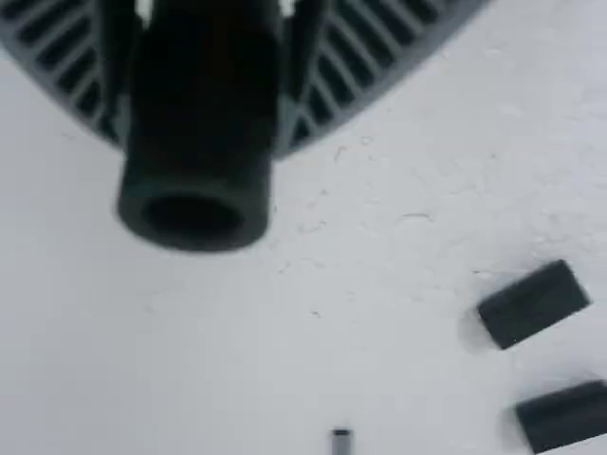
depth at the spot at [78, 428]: 25.0 cm
